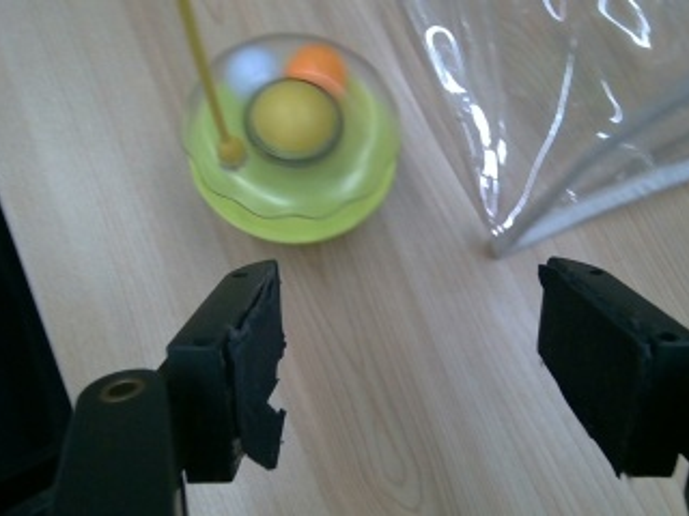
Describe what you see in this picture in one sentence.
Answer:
Two black gripper jaws are over a light wood-grain surface, with a round green toy-like object with a yellow stick at the top and a clear plastic item at the upper right.
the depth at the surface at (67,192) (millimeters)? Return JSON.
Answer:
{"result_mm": 226}
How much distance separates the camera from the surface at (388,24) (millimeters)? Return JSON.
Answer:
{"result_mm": 258}
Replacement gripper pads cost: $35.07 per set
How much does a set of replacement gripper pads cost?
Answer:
$35.07 per set
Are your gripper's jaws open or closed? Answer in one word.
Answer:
Open
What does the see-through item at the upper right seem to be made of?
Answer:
It seems to be made of clear, flexible plastic.
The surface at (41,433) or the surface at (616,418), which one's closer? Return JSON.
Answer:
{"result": "surface at (616,418)"}
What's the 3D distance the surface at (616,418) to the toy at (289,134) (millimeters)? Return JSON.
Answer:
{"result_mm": 144}
